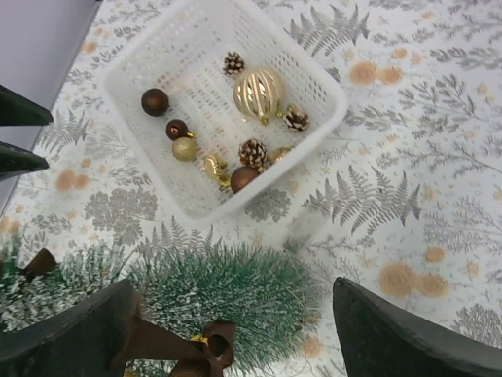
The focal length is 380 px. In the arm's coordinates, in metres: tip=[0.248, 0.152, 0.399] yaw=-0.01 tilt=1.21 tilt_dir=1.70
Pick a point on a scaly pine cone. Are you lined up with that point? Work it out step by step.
Scaly pine cone: at (253, 151)
Spot straight below the gripper: (341, 337)
Offset right in the picture ≈ -0.095 m
Offset up in the picture ≈ 0.262 m
Picture right, in the arm's axes = (cos(yaw), sin(yaw)) = (cos(-0.01), sin(-0.01)) = (1.000, -0.010)
Picture up, in the arm's axes = (-sin(yaw), cos(yaw)) = (0.010, 1.000)
Move = offset right × picture right + offset up × picture up = -0.095 × (1.000, -0.010) + 0.262 × (0.010, 1.000) = (-0.092, 0.263) m
New position = tip + move = (0.248, 0.152) + (-0.092, 0.263) = (0.156, 0.415) m
Distance to move = √((-0.092)² + 0.263²) = 0.279 m
Lined up (within 0.02 m)? 0.279 ≥ 0.02, so no
